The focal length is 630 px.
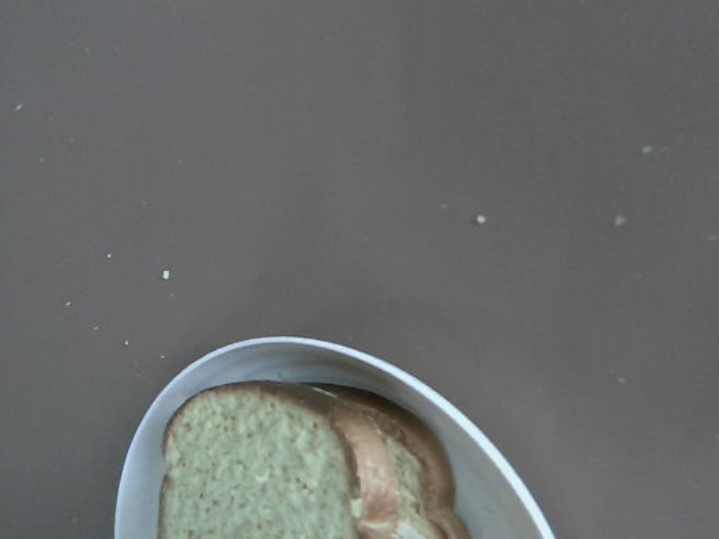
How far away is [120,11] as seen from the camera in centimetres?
29.9

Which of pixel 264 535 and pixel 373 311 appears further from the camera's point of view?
pixel 373 311

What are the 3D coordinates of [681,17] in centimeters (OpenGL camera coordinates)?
(9.4, 7.4, -18.5)

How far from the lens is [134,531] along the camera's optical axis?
27.7 centimetres

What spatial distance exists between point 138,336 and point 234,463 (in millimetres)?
113

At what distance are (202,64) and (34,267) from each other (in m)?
0.157

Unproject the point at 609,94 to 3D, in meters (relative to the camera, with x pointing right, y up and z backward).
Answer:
(0.077, 0.054, -0.196)

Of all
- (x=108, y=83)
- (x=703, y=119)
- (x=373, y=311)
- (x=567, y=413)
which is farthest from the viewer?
(x=108, y=83)

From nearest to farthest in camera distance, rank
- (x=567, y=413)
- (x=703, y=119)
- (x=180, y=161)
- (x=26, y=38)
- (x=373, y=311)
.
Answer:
(x=703, y=119), (x=567, y=413), (x=373, y=311), (x=180, y=161), (x=26, y=38)

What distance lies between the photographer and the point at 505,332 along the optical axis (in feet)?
0.707

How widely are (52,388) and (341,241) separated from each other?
202 mm

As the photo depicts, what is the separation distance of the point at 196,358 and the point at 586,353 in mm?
168

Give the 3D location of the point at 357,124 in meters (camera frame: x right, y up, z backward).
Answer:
(-0.001, 0.055, -0.239)

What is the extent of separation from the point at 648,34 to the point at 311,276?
143mm

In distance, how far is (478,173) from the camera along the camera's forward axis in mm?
217

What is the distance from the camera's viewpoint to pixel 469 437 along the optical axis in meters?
0.203

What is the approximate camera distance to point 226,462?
0.220 meters

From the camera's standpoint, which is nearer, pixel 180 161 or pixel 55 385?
pixel 180 161

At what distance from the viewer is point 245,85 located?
0.264m

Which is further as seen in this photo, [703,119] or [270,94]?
[270,94]

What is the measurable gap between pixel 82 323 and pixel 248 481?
160 millimetres

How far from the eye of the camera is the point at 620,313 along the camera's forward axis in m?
0.198

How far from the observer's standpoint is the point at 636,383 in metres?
0.197
